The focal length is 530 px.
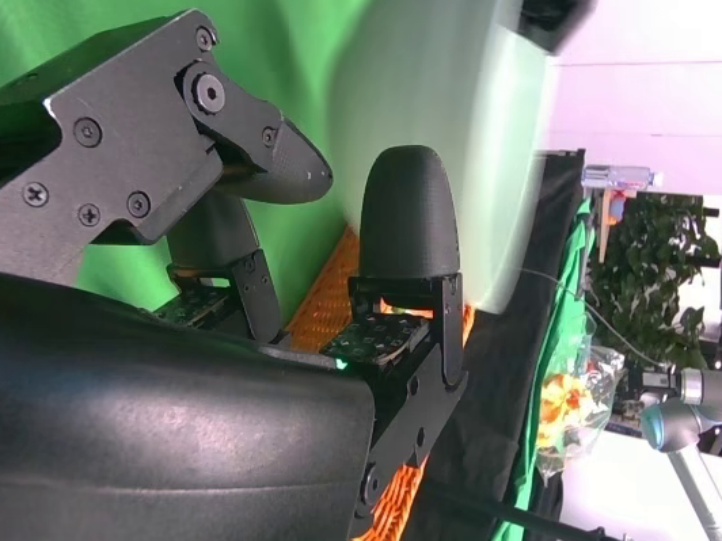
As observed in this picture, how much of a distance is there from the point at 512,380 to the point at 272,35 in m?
0.799

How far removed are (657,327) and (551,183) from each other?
153.91 inches

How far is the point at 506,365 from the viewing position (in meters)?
1.002

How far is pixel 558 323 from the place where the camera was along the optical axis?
1.083 metres

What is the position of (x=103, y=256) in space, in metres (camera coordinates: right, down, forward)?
(-0.127, -0.007, 0.265)

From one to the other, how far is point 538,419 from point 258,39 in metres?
0.882

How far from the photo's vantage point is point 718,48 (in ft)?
7.122

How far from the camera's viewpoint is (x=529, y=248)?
1141 millimetres

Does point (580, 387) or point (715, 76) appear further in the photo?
point (715, 76)

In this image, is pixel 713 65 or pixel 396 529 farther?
pixel 713 65

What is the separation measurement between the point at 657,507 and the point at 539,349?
1.191 m

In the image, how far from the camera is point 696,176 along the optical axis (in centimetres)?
268.3

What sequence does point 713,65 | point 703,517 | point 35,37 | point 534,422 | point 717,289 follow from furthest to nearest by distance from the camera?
point 717,289 → point 713,65 → point 703,517 → point 534,422 → point 35,37

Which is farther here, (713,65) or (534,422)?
(713,65)

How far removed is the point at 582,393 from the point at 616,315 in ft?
13.265

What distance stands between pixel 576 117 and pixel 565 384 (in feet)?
6.939

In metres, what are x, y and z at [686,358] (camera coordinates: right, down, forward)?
(2.703, 0.734, 4.257)

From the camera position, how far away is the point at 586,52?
2.426 metres

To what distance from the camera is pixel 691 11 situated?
2109mm

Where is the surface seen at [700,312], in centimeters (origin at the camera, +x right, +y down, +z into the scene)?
(302.5, 37.4, 454.5)

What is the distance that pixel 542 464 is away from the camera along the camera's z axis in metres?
1.051

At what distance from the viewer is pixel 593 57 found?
2436 millimetres

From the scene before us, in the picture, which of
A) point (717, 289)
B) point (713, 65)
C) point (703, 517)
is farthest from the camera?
point (717, 289)
